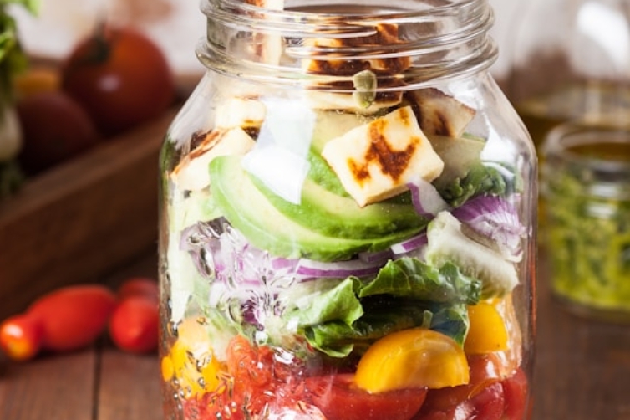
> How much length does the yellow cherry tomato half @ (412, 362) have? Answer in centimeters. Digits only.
2.9
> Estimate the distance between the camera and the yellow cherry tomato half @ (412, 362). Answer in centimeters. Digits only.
54.4
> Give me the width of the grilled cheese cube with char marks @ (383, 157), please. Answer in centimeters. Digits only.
2.7
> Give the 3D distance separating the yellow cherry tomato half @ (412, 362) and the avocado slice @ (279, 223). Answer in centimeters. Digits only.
5.1
